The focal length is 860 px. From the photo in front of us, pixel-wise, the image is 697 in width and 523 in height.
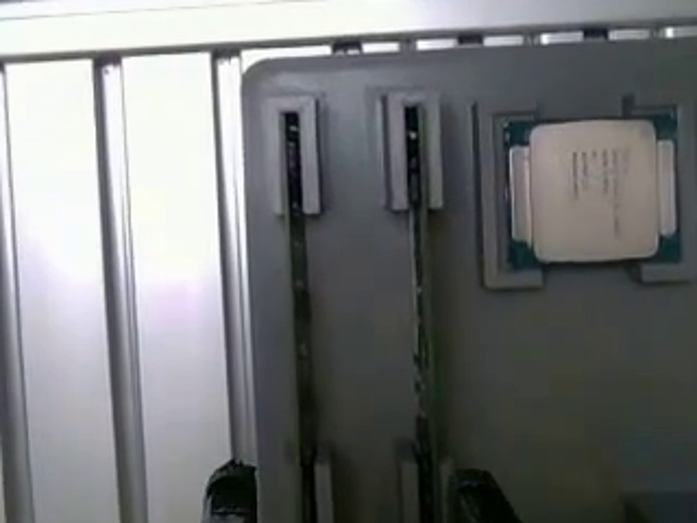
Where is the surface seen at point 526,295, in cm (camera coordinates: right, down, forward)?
(5.5, 1.0, 27.6)

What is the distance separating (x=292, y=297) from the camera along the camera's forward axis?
25.9 cm

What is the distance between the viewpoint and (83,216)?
0.277 meters

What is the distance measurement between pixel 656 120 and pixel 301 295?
11.9 cm

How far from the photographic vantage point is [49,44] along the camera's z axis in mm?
271

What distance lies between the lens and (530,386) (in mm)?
279

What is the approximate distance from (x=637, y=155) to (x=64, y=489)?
0.212 meters

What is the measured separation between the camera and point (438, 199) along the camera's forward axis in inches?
9.85

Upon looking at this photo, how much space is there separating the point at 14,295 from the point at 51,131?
0.184 feet

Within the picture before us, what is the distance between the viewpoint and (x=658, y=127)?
26.4cm

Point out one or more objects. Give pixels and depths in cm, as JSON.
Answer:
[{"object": "square silver processor", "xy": [591, 190], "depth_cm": 26.2}, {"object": "grey holder", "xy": [597, 421], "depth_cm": 28.1}]

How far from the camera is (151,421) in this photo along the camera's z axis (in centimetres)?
28.2

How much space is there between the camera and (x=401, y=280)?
0.273 metres

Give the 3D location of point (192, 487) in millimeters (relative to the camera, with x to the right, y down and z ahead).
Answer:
(-52, 75, 284)

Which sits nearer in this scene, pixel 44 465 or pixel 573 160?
pixel 573 160

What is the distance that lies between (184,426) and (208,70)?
0.117 metres
